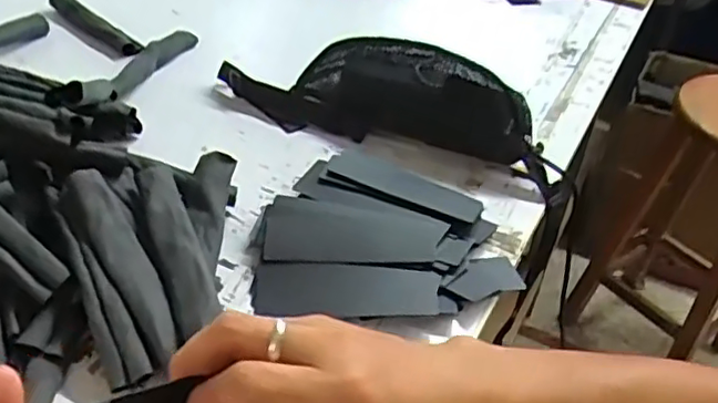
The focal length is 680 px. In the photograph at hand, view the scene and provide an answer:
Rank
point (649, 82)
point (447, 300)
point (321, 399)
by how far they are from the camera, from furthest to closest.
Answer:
point (649, 82), point (447, 300), point (321, 399)

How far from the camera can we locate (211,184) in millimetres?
605

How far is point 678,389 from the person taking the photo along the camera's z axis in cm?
39.6

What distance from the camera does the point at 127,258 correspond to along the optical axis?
20.55 inches

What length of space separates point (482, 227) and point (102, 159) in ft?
1.14

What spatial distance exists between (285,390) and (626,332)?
155.6 centimetres

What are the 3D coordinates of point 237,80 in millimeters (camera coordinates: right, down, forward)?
(-145, -145, 808)

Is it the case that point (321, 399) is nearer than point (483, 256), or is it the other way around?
point (321, 399)

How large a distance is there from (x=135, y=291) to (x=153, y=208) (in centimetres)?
8.1

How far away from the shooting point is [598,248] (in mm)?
1512

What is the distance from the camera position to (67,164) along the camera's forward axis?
22.06 inches

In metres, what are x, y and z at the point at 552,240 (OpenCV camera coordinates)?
(0.214, 0.043, 0.748)

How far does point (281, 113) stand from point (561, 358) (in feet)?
1.67

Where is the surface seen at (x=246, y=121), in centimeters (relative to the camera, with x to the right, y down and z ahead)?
(-13.0, -9.3, 78.5)

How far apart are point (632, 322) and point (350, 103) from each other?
1.17 meters

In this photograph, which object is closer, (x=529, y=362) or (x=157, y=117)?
(x=529, y=362)

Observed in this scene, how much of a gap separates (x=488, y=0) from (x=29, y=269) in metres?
0.87

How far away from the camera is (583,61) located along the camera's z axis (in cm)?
96.2

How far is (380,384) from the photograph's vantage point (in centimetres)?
28.2

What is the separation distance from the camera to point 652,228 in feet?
5.08

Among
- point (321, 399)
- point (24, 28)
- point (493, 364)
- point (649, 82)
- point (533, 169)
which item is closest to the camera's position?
point (321, 399)

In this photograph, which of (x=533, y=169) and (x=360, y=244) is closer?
(x=360, y=244)

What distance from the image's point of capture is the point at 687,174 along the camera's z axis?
1.40 metres
